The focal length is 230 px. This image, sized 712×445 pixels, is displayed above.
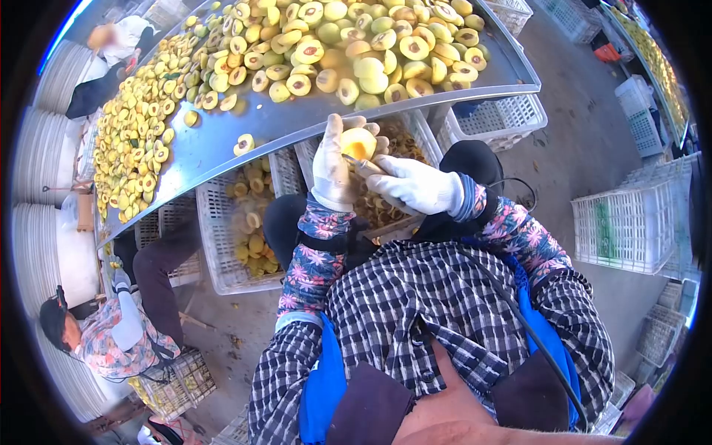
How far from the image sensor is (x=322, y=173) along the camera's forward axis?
294mm

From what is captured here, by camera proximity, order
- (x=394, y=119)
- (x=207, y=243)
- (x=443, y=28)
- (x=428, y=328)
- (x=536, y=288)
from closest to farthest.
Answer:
(x=428, y=328)
(x=536, y=288)
(x=443, y=28)
(x=207, y=243)
(x=394, y=119)

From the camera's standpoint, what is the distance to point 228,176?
85.3 centimetres

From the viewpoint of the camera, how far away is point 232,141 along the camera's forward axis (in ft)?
1.679

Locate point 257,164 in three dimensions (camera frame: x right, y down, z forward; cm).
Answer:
(-40.3, -19.5, 82.6)

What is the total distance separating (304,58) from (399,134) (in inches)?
15.64

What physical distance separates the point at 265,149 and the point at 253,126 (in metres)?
0.122

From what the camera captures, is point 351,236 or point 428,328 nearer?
point 428,328

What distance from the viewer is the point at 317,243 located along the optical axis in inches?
12.87

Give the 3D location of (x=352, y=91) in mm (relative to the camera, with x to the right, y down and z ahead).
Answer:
(-14, -248, 418)

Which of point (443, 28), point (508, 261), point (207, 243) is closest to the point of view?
point (508, 261)

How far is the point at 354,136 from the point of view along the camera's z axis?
298 millimetres

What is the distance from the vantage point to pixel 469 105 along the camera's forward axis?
0.690 meters

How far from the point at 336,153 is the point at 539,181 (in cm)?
86.2

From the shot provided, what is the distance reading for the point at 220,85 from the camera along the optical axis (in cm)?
49.8

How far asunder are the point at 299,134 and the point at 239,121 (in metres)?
0.237

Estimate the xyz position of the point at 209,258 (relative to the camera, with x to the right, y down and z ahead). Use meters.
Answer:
(-0.515, 0.154, 0.650)

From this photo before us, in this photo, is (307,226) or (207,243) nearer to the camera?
(307,226)

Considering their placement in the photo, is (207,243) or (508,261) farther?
(207,243)

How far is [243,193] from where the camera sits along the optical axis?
2.709 feet

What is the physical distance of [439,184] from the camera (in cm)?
26.6

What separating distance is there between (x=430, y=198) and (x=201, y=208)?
76.0 cm

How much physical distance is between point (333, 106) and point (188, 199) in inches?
37.89
